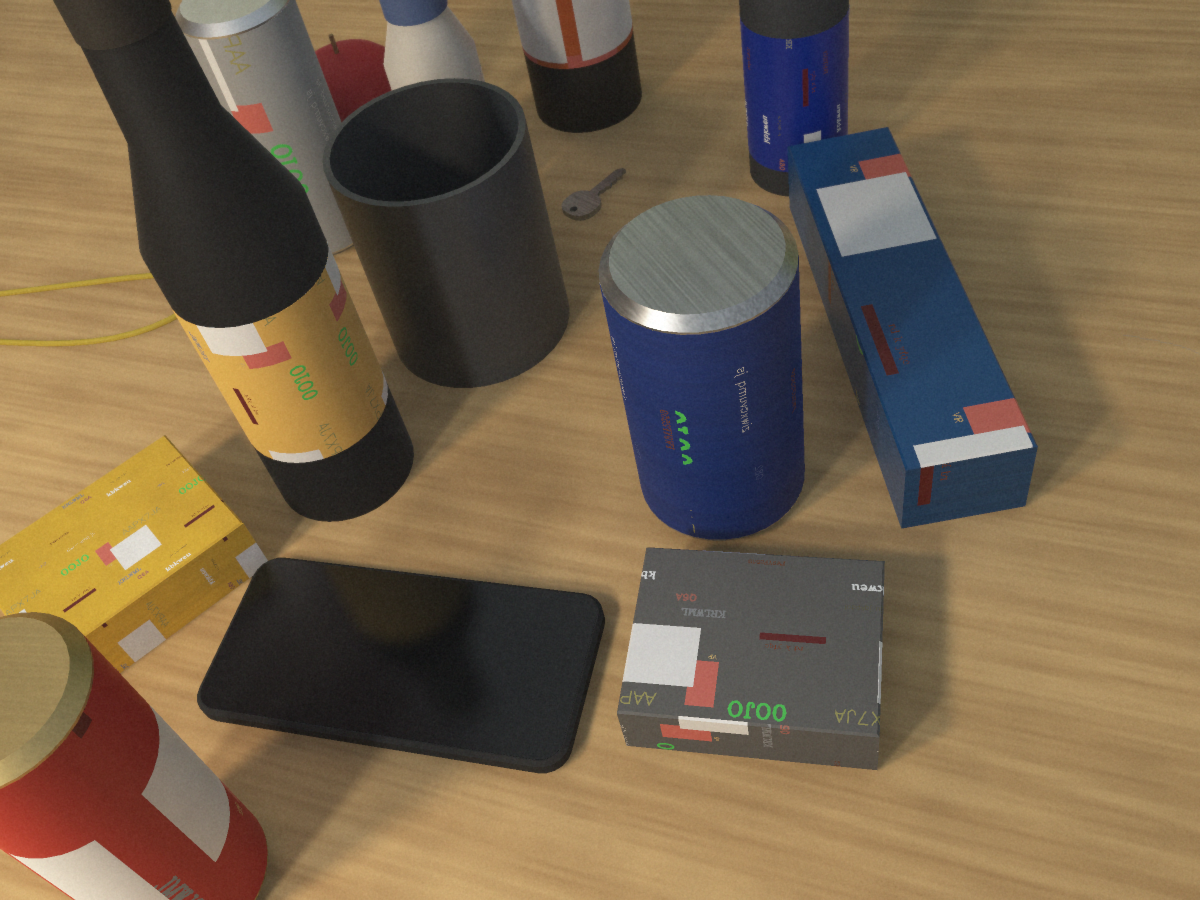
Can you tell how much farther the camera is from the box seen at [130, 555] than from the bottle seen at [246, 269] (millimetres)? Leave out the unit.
69

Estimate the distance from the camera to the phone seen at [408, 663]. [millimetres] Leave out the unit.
438

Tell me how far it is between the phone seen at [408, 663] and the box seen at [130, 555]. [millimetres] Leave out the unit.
122

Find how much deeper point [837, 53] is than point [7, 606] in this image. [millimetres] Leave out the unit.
76

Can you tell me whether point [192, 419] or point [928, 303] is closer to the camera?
point [928, 303]

